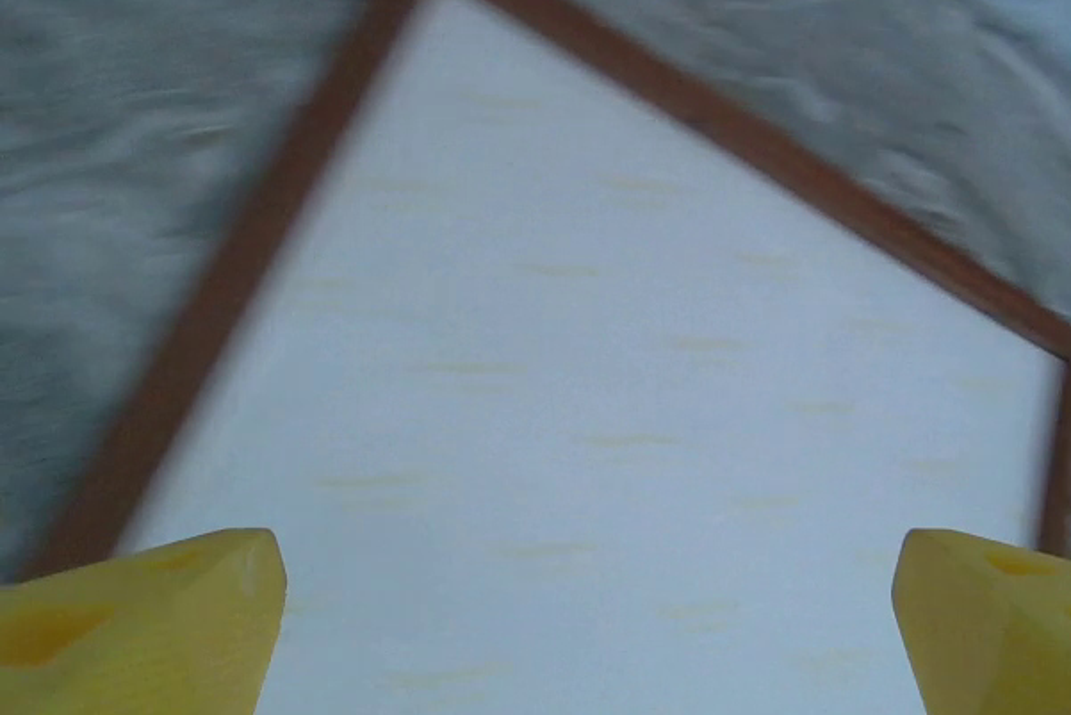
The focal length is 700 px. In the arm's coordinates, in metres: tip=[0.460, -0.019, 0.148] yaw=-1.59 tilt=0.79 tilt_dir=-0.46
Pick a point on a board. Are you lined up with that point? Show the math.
Board: pixel (588, 425)
Going straight down, the gripper lands at: (417, 521)
Error right in the image ≈ 0.054 m
Error up in the image ≈ 0.030 m
Image right, in the arm's axes = (cos(yaw), sin(yaw)) = (cos(-1.59), sin(-1.59)) = (-0.019, -1.000)
Image up, in the arm's axes = (-sin(yaw), cos(yaw)) = (1.000, -0.019)
Move = error right × image right + error up × image up = 0.054 × (-0.019, -1.000) + 0.030 × (1.000, -0.019) = (0.029, -0.055) m
Goal = tip + move = (0.460, -0.019) + (0.029, -0.055) = (0.489, -0.074) m
Distance to move = √(0.029² + (-0.055)²) = 0.062 m
Lined up (within 0.02 m)? 0.062 ≥ 0.02, so no
